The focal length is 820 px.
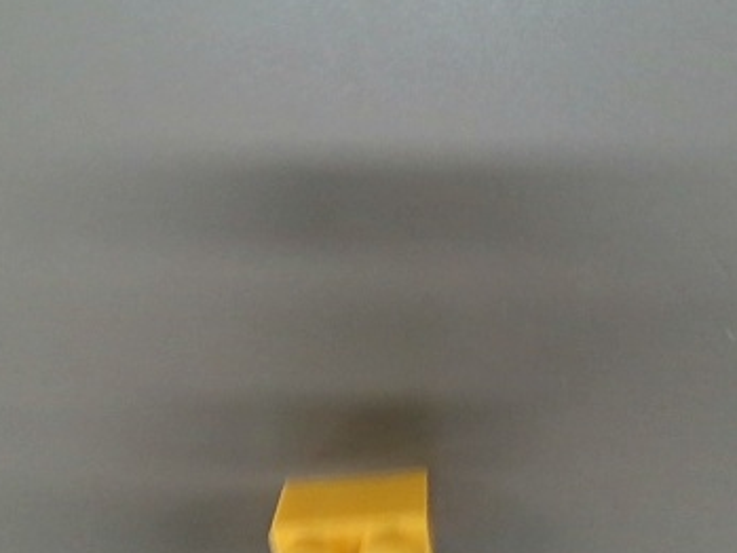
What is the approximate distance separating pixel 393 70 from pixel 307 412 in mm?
137

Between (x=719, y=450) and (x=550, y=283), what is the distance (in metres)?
0.100

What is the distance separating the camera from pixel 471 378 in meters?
0.328

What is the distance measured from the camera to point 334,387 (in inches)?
13.02

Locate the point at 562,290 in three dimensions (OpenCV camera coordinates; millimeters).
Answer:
(74, 6, 317)

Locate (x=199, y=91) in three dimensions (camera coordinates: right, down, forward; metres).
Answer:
(-0.062, -0.067, 0.303)

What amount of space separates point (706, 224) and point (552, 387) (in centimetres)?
8.3

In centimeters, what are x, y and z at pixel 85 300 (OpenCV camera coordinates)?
(-11.4, 1.0, 32.6)

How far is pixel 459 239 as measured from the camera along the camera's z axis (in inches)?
12.34

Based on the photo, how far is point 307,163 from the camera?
0.309 meters

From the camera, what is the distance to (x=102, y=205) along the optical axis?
0.316 metres

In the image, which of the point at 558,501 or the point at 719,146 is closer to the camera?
the point at 719,146

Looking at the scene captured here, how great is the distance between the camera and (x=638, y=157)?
303mm

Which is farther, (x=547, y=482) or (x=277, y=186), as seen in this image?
(x=547, y=482)

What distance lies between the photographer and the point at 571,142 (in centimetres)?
30.3

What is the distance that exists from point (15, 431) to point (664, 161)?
0.283 m

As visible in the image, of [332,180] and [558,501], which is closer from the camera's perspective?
[332,180]

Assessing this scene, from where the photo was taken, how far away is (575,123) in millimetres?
301

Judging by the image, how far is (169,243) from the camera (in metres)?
0.319

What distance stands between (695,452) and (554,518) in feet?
0.207

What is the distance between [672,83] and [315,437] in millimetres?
189
